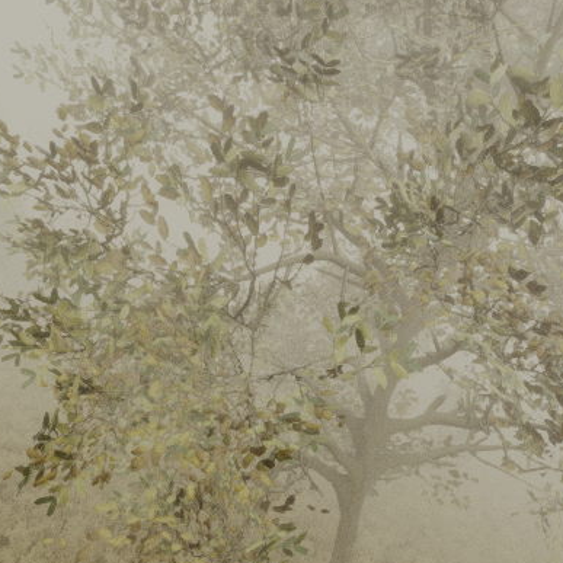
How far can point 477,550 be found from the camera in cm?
1380

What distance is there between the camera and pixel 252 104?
710 centimetres

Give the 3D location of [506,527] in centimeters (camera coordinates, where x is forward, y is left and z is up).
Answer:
(1549, -751, -818)

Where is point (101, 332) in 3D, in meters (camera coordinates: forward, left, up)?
(4.67, 1.81, -0.51)

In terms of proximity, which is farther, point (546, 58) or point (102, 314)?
point (546, 58)

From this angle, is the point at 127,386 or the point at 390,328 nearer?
the point at 390,328

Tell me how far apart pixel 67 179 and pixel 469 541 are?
16249mm

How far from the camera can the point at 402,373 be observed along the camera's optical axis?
379 centimetres

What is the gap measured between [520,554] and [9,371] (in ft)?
56.8

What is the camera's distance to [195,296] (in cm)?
525

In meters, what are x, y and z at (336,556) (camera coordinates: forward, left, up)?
(8.75, -1.04, -5.16)

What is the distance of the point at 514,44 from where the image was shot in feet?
26.3

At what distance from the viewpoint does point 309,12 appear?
174 inches

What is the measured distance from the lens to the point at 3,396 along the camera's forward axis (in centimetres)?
1356

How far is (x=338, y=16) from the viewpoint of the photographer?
4347 mm

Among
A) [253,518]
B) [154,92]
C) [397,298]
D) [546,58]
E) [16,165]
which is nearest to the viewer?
[16,165]

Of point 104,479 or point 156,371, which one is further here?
point 156,371

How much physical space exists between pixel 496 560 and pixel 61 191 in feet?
50.3

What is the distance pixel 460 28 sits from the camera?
6.67 m

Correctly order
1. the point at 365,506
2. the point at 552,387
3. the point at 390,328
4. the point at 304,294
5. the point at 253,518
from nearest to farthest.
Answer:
the point at 390,328, the point at 552,387, the point at 253,518, the point at 304,294, the point at 365,506

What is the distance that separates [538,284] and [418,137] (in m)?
2.06

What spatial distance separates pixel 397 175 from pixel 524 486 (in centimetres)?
1969

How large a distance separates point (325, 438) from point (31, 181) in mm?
3794
